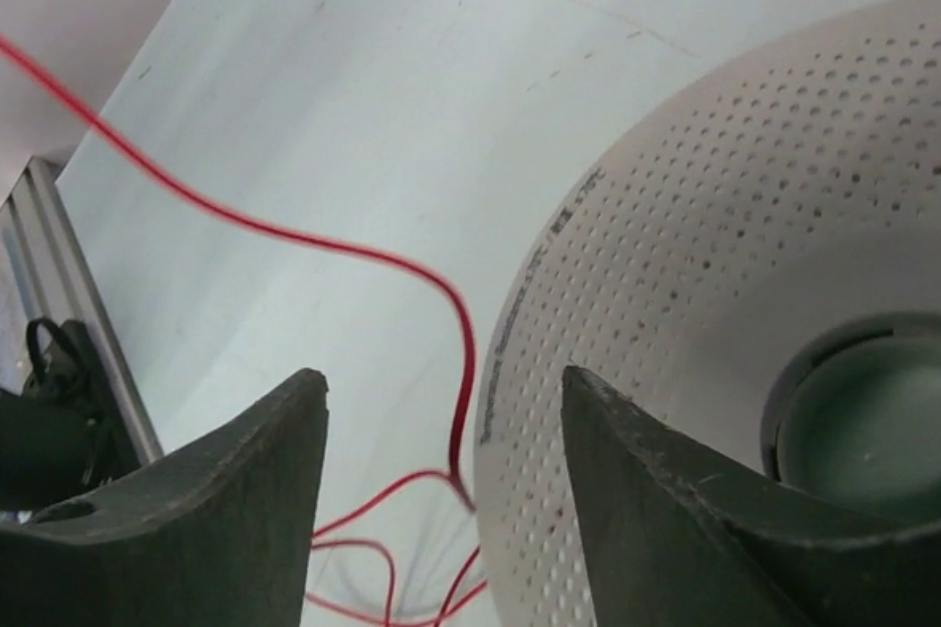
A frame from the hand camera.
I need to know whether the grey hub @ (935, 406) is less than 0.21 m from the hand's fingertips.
yes
